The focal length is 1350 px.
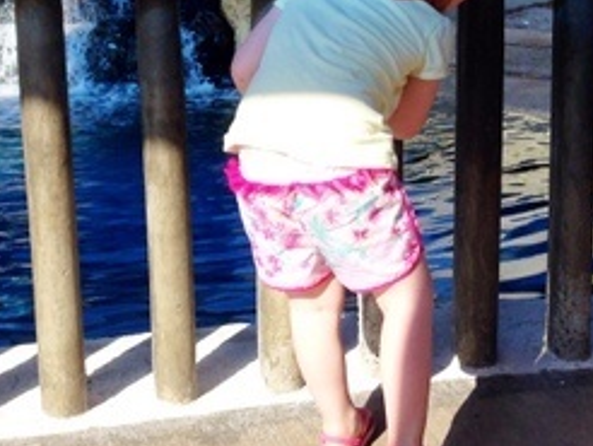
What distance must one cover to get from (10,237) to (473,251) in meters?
3.63

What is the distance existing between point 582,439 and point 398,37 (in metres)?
0.88

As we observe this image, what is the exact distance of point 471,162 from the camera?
9.21 feet

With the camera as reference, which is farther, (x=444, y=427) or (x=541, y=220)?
(x=541, y=220)

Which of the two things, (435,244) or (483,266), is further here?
(435,244)

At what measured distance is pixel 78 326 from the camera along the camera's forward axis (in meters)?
2.69

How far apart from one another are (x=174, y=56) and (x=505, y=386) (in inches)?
38.3

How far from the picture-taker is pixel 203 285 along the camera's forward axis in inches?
212

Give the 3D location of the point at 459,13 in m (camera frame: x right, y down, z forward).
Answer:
(0.34, -0.43, 2.77)

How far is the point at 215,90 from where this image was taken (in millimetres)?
11280

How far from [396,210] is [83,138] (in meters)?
6.52

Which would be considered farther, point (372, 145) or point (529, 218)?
point (529, 218)

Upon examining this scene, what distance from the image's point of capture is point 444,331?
3119 mm

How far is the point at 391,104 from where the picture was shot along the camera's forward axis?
2.35m

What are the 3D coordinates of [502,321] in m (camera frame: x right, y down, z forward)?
(0.49, 0.24, 3.20)

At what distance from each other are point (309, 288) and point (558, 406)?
642 mm

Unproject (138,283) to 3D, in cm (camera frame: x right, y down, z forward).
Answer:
(-62, 23, 542)

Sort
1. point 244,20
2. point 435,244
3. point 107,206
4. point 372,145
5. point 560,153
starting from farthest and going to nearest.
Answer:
1. point 244,20
2. point 107,206
3. point 435,244
4. point 560,153
5. point 372,145

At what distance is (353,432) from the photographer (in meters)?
2.53

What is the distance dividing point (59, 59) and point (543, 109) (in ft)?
18.7

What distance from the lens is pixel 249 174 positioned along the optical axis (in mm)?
2384

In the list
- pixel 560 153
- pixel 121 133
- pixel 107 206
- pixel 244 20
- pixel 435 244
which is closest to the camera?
pixel 560 153

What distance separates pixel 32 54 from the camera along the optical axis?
2551 millimetres
